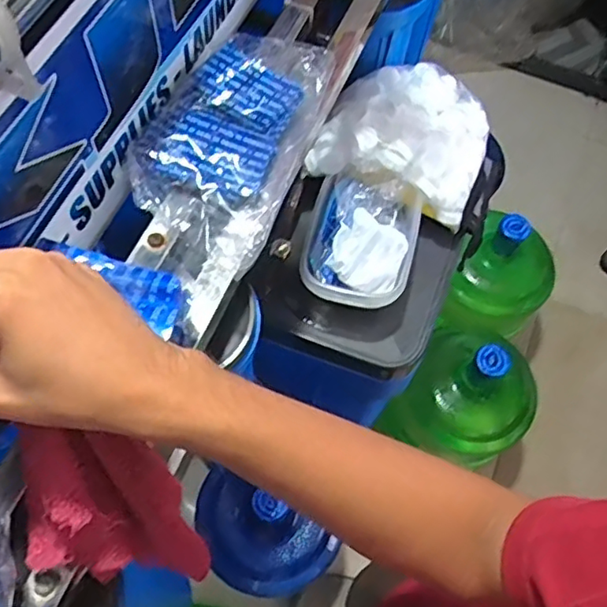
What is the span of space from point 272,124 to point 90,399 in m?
0.31

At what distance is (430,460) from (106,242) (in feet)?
1.01

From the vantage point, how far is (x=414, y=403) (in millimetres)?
1194

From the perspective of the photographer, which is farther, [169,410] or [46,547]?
[46,547]

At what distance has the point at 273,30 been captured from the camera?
1.881 feet

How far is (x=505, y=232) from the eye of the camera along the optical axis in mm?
1307

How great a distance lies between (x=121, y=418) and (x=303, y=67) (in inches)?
14.64

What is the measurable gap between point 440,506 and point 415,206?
460 millimetres

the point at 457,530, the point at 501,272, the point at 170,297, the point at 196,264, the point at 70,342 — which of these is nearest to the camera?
the point at 70,342

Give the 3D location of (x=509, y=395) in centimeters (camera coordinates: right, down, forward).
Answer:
(40.3, 17.9, 119.0)

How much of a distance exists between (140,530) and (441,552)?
182mm

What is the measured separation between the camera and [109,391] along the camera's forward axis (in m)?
0.28

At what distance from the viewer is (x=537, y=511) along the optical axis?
0.33 metres

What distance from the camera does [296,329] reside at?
735mm

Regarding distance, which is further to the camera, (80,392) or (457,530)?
(457,530)

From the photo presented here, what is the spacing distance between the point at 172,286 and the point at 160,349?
0.307 ft

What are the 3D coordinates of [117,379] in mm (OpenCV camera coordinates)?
(-85, 35, 278)

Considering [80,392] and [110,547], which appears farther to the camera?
[110,547]

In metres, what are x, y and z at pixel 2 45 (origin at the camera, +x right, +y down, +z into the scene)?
(-0.146, -0.125, 0.295)

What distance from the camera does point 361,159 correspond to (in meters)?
0.71

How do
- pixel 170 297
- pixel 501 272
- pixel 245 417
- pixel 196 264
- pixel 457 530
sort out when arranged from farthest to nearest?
pixel 501 272, pixel 196 264, pixel 170 297, pixel 457 530, pixel 245 417

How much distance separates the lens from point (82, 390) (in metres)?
0.27

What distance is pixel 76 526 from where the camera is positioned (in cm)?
33.4
